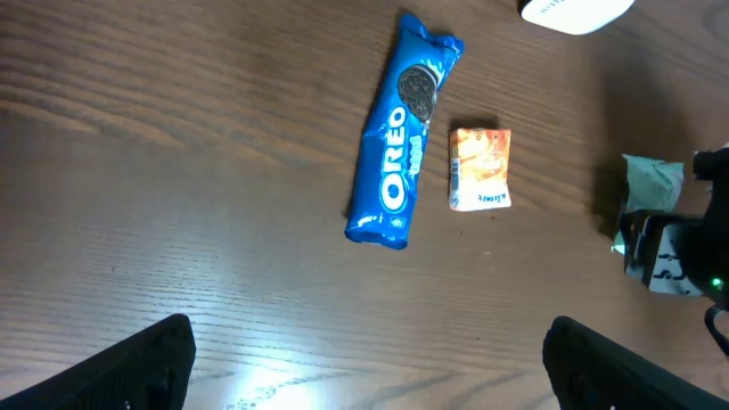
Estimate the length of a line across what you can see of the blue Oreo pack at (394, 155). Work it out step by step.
Real size ≈ 18.7 cm
Opposite edges: (369, 242), (430, 34)
Apparent size = √((430 − 369)² + (242 − 34)²) = 217 px
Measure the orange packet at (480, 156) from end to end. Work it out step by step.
Real size ≈ 7.2 cm
Opposite edges: (480, 129), (480, 208)
Apparent size = 208 − 129 = 79 px
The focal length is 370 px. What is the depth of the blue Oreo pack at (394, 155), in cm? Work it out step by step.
Depth = focal length × real size / apparent size = 370 × 18.7 / 217 = 31.9 cm
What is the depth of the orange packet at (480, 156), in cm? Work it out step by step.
Depth = focal length × real size / apparent size = 370 × 7.2 / 79 = 33.7 cm
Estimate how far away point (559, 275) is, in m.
0.407
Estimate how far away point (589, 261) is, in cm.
41.7
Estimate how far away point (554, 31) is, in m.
0.378
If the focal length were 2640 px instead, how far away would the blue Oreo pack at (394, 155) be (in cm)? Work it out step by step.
Depth = focal length × real size / apparent size = 2640 × 18.7 / 217 = 227.5 cm
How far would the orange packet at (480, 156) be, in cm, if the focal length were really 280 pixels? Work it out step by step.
Depth = focal length × real size / apparent size = 280 × 7.2 / 79 = 25.5 cm
